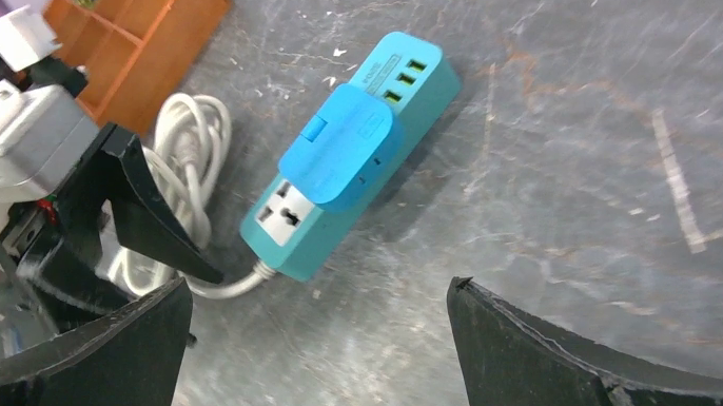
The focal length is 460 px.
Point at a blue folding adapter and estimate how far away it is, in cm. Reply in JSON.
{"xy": [376, 116], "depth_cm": 23.9}
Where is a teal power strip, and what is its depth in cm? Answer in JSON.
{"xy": [293, 232], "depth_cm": 26.6}
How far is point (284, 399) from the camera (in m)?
0.27
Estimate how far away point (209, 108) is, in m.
0.39
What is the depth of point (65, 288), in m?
0.22
